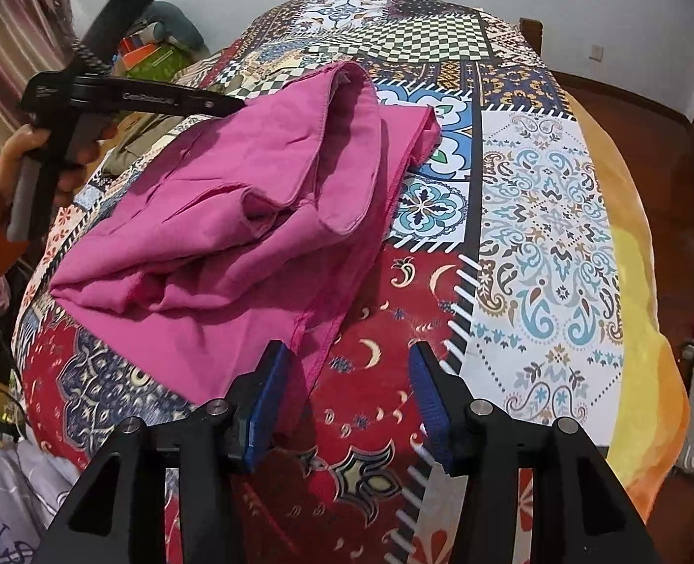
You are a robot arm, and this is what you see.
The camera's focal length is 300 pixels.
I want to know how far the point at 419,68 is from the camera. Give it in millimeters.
About 322 millimeters.

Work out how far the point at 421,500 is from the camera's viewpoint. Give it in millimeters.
The camera is 99 millimeters from the point at 421,500.

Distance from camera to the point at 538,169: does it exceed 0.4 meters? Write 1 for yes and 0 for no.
0

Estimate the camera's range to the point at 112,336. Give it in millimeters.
About 113 millimeters.

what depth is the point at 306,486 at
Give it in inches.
The point at 306,486 sits about 3.7 inches away.

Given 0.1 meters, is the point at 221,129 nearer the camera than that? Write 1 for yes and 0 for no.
0

